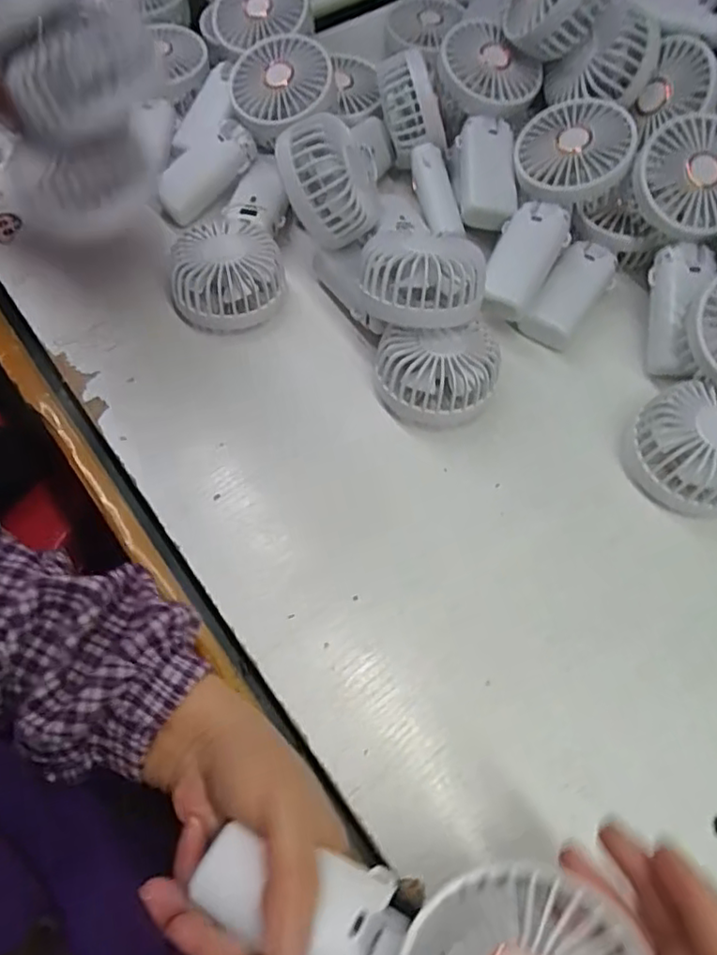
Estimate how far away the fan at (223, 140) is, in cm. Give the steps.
Edges: (158, 197), (323, 50)
True size ≈ 18.6 cm
Apparent size = √((323 − 158)² + (197 − 50)²) = 221 px
Focal length ≈ 620 px
Distance = focal length × true size / apparent size = 620 × 18.6 / 221 = 52.2 cm
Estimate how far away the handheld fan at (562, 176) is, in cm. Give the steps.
Edges: (628, 111), (486, 302)
True size ≈ 18.1 cm
Apparent size = √((628 − 486)² + (302 − 111)²) = 238 px
Distance = focal length × true size / apparent size = 620 × 18.1 / 238 = 47.2 cm
